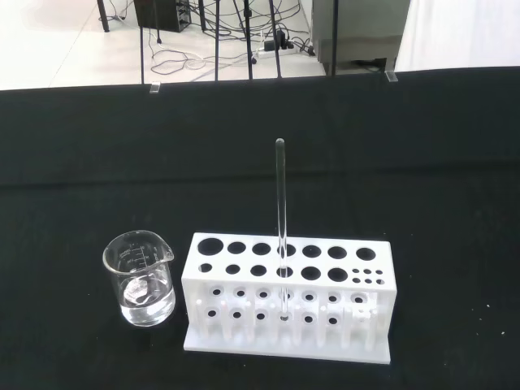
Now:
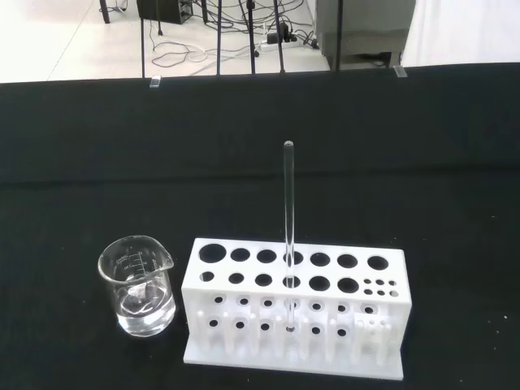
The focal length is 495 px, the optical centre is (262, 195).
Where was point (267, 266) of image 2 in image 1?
[262, 257]
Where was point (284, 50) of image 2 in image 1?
[281, 57]
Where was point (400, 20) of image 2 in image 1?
[393, 26]
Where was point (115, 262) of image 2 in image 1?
[119, 255]
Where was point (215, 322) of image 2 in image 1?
[214, 313]
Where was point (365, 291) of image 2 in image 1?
[353, 279]
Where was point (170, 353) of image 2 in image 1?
[170, 342]
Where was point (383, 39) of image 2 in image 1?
[377, 45]
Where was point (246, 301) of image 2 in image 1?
[243, 292]
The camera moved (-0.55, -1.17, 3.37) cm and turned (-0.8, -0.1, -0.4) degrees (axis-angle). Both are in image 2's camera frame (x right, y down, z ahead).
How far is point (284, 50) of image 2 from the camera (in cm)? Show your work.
In image 1: (281, 57)
Lens distortion: small
Without the rotation = (281, 57) rotated by (0.8, 0.1, 0.4) degrees = (283, 50)
Shift in x = 283 − 284 = -1 px, too small to triangulate
Estimated depth ≈ 261.1 cm
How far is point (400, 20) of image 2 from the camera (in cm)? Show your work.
In image 1: (393, 26)
Lens distortion: small
Without the rotation = (393, 26) rotated by (0.8, 0.1, 0.4) degrees = (396, 19)
Shift in x = 396 − 400 = -4 px, too small to triangulate
Estimated depth ≈ 217.5 cm
